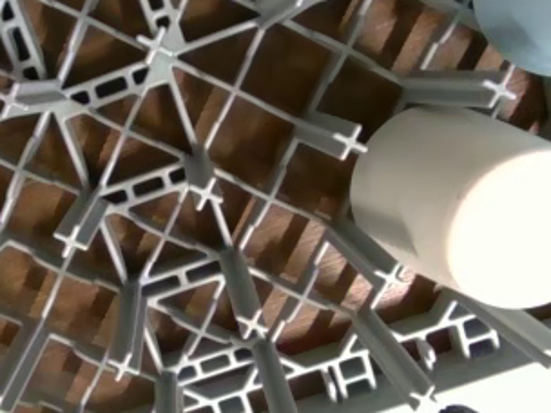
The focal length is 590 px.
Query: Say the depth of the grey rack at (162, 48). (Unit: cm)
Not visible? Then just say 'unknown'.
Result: 25.9
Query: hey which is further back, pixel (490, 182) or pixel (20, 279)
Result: pixel (20, 279)
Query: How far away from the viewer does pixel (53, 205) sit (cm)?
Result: 28.4
